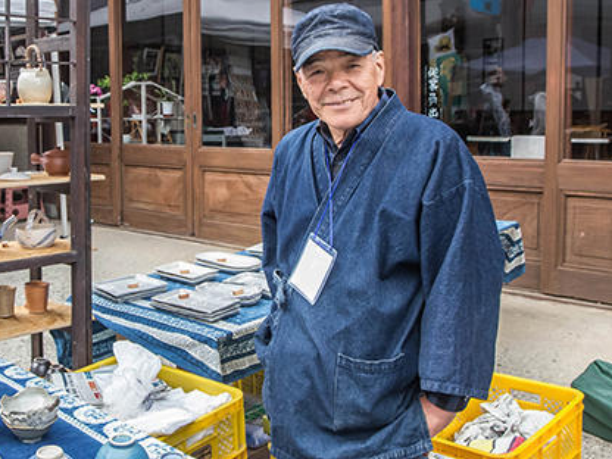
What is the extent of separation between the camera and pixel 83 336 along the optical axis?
3.55m

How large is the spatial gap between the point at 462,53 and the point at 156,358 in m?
3.67

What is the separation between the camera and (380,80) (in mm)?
1872

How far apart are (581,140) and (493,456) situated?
3057mm

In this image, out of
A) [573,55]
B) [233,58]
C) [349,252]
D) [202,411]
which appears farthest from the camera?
[233,58]

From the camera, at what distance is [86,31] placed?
11.5ft

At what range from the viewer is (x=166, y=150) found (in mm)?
7164

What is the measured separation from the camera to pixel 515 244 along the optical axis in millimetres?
4669

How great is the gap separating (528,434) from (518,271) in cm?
226

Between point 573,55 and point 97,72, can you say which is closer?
point 573,55

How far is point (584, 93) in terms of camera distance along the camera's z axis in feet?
16.3

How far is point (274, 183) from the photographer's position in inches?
84.0

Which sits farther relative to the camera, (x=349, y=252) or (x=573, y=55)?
(x=573, y=55)

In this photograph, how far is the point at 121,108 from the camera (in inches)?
298

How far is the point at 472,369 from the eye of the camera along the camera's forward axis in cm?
178

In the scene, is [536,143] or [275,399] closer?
[275,399]

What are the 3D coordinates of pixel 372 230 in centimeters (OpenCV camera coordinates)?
(15, 0, 180)

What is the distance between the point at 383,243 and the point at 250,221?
4.80 metres

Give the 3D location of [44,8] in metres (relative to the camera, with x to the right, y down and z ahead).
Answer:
(-2.31, -1.96, 6.43)

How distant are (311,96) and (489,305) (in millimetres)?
641

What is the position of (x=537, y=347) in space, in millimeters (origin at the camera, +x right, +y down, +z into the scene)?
(1231, 630, 4359)

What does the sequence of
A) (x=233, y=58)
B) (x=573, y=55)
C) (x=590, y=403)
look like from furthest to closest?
1. (x=233, y=58)
2. (x=573, y=55)
3. (x=590, y=403)

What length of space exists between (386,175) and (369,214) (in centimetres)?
10
